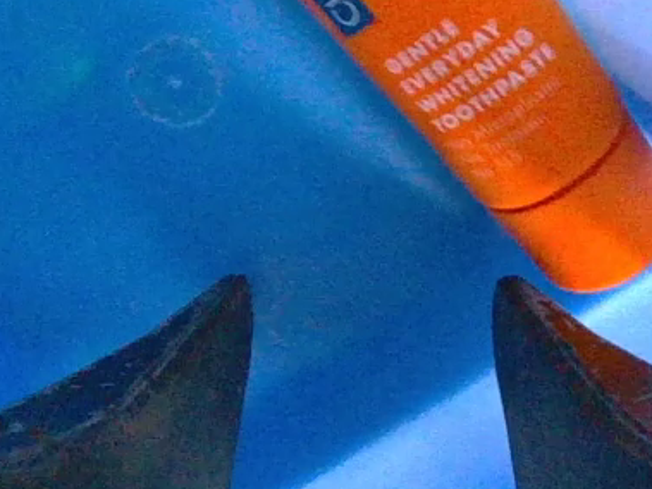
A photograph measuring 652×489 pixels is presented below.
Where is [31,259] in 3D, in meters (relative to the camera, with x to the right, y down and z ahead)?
(-0.057, 0.003, 0.148)

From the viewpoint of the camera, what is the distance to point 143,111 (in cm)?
13.5

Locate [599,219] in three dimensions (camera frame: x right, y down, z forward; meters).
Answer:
(0.049, -0.004, 0.128)

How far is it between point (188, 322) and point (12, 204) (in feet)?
0.163

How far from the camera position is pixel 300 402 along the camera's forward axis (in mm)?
169

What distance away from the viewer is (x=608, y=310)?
16.5 cm

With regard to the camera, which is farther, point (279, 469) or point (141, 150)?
point (279, 469)

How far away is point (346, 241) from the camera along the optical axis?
5.90 inches

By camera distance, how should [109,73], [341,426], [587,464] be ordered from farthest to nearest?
[341,426] > [109,73] > [587,464]

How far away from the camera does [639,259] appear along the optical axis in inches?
5.22

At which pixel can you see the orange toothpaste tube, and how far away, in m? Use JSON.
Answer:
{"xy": [446, 16], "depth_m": 0.110}

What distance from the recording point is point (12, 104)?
13.4 centimetres

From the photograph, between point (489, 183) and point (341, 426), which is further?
point (341, 426)

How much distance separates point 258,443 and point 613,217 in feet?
0.311

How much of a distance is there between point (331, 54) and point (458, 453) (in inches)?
3.67

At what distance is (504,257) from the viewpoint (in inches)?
6.08

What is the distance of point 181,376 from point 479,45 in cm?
6.6

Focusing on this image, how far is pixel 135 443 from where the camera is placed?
0.082m
